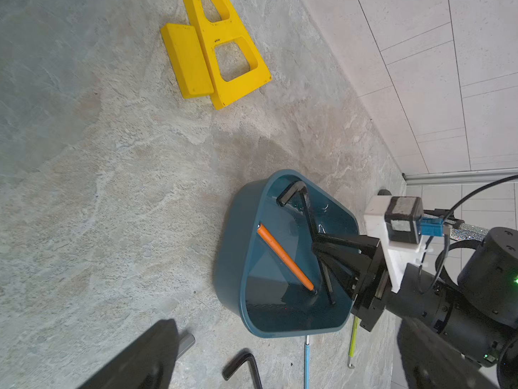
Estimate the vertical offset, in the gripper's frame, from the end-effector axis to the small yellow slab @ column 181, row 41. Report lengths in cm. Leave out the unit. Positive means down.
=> -10.4
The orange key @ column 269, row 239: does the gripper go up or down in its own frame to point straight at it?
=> down
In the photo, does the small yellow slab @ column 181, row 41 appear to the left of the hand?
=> Yes
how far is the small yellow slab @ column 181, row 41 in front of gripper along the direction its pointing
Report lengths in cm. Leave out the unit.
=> 19.7
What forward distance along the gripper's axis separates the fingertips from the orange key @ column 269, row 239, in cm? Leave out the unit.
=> 18.5
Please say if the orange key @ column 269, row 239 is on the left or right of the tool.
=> left
